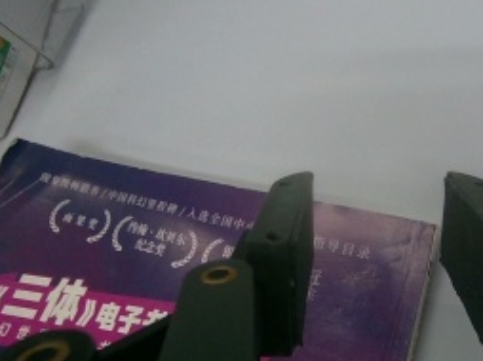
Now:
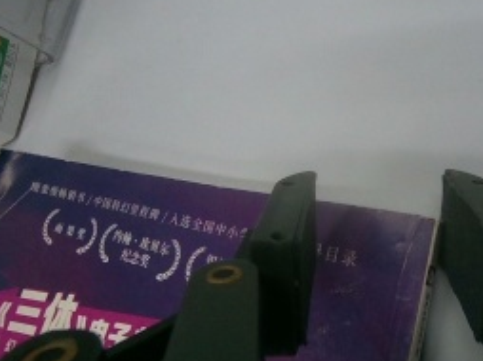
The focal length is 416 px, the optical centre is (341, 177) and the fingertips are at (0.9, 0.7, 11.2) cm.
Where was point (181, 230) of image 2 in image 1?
[199, 224]
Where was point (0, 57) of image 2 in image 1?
[1, 59]
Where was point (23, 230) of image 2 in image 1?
[28, 218]
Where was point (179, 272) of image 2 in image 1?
[195, 260]
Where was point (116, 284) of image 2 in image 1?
[130, 270]
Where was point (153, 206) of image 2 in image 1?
[169, 201]
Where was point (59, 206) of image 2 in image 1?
[70, 197]
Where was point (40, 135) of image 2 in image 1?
[34, 136]
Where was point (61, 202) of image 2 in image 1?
[73, 193]
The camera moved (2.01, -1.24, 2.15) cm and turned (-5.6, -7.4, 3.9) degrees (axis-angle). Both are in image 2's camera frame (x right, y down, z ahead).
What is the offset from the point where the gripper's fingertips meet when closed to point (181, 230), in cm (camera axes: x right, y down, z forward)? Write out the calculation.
Match in image 1: (199, 224)
Lens distortion: small
Without the rotation = (199, 224) rotated by (5.6, 7.4, -3.9) degrees = (260, 190)
Disparity in x = 260 − 181 = 79 px
Pixels from centre = 260 − 341 = -81 px
Depth = (focal length × move right − pixels from centre × move ahead) / disparity = (416 × 2.01 − (-81) × 2.15) / 79 = (836.16 − (-174.15)) / 79 = 1010.31 / 79 = 12.8 cm
Right of the camera = (x − centre x) × depth / focal length = (181 − 341) × 12.8 / 416 = -4.9 cm
Down from the camera = (y − centre y) × depth / focal length = (230 − 177) × 12.8 / 416 = 1.6 cm
Offset = (right, down, depth) − fingertips = (-4.9, 1.6, 12.8) − (0.9, 0.7, 11.2) = (-5.8, 0.9, 1.6) cm
Between the fingers? no
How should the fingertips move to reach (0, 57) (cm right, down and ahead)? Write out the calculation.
Match in image 1: (1, 59)
Lens distortion: small
Without the rotation = (1, 59) rotated by (5.6, 7.4, -3.9) degrees = (67, 47)
Disparity in x = 67 − 0 = 67 px
Pixels from centre = 67 − 341 = -274 px
Depth = (focal length × move right − pixels from centre × move ahead) / disparity = (416 × 2.01 − (-274) × 2.15) / 67 = (836.16 − (-589.1)) / 67 = 1425.26 / 67 = 21.3 cm
Right of the camera ≈ -17.7 cm
Down from the camera ≈ -6.2 cm
Offset = (right, down, depth) − fingertips = (-17.7, -6.2, 21.3) − (0.9, 0.7, 11.2) = (-18.6, -6.9, 10.1) cm
Between the fingers? no
